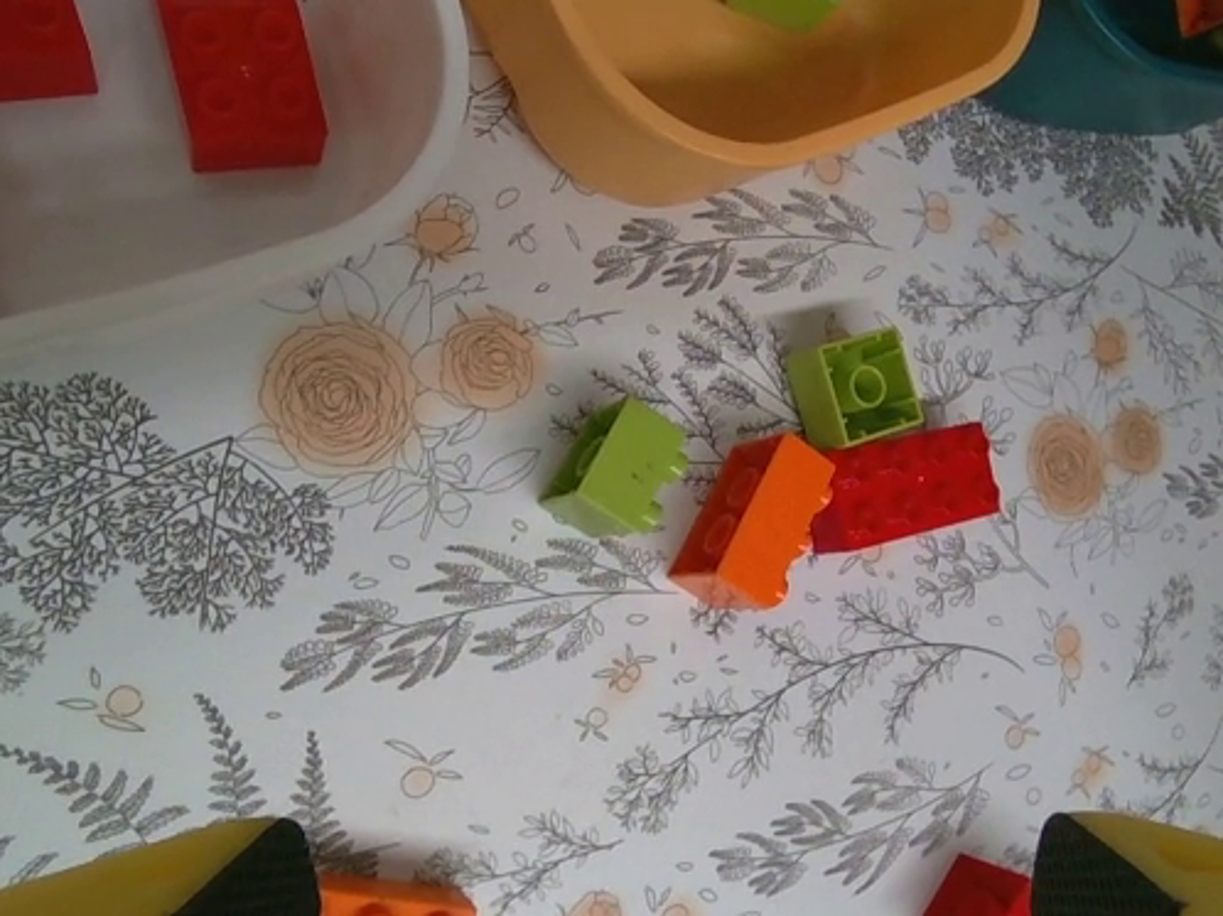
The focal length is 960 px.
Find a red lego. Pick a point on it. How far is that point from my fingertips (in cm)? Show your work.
Where the fingertips would meet: at (675, 859), depth: about 9.4 cm
Red lego: at (236, 30), depth: about 22.8 cm
Ahead = object depth - fingertip depth = 22.8 - 9.4 = 13.4 cm
Right of the fingertips: about -10.3 cm
Down from the fingertips: about -15.0 cm
Total distance = sqrt(ahead^2 + right^2 + down^2) = sqrt(13.4^2 + (-10.3)^2 + (-15.0)^2) = 22.6 cm
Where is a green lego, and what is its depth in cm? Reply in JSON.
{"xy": [625, 458], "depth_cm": 24.9}
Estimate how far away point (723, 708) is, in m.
0.29
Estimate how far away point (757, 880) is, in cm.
29.1
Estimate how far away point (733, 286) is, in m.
0.30
